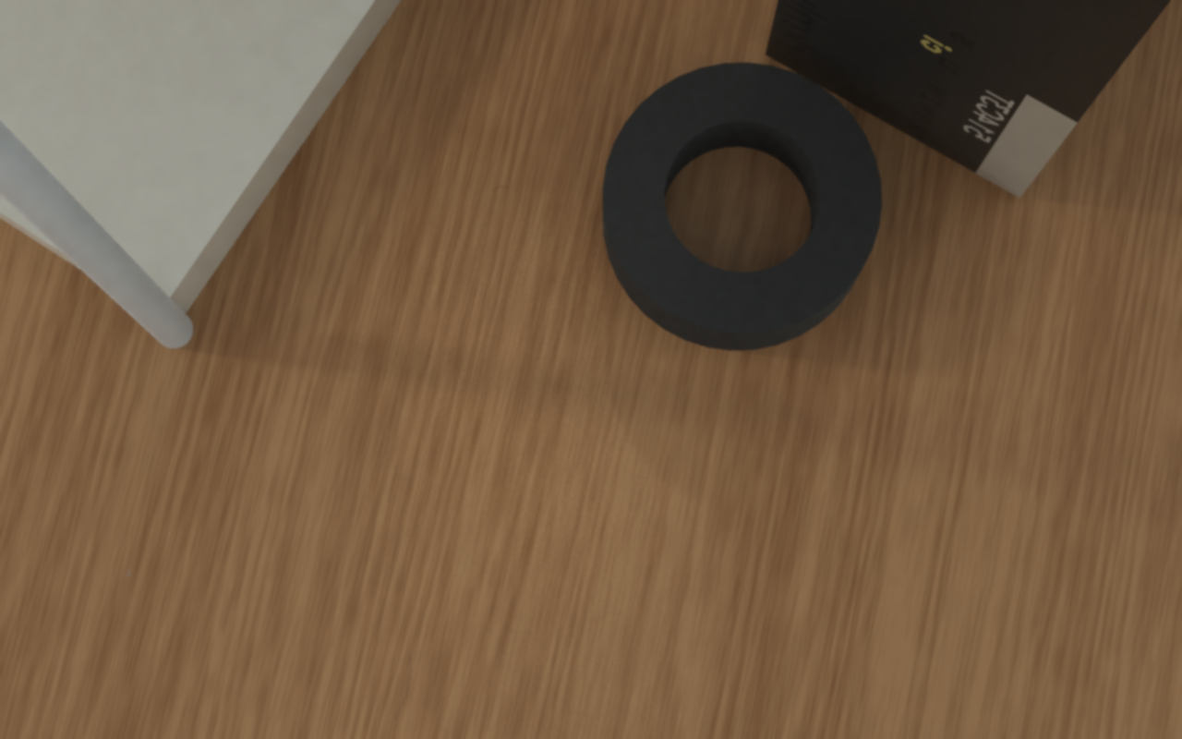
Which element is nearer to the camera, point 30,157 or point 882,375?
point 30,157

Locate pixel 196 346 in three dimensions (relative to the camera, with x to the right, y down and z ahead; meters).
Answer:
(-0.084, -0.005, 0.449)

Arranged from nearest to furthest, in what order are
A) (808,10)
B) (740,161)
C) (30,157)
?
(30,157) → (808,10) → (740,161)

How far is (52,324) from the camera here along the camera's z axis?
449 mm

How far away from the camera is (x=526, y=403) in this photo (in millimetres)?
446

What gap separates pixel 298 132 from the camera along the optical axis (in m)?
0.45

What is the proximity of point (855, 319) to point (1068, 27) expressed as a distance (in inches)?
4.03

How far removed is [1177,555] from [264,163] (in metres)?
0.21

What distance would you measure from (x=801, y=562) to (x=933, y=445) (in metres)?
0.04

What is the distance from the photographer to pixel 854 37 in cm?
42.1

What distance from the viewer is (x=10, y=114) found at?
0.44 meters

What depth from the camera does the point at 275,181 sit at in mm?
454

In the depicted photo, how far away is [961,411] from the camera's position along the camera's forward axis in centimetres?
44.5

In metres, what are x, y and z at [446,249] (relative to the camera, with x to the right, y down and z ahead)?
(-0.031, -0.026, 0.452)

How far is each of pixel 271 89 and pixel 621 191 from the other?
76 mm

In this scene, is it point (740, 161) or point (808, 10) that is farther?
point (740, 161)

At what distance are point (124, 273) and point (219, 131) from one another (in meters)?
0.06

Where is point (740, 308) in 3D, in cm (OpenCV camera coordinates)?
(3.0, -1.2, 43.0)

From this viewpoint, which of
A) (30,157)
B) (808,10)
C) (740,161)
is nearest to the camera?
(30,157)

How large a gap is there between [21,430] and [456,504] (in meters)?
0.09

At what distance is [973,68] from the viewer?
1.318ft

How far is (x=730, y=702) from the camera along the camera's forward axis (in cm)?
43.5
